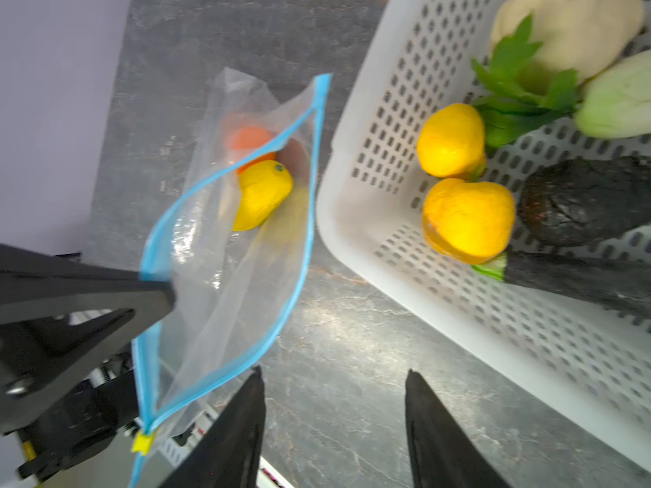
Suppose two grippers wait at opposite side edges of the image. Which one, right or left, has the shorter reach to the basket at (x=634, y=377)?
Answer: right
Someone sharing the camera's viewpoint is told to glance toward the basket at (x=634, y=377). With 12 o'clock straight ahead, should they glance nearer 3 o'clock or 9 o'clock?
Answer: 3 o'clock
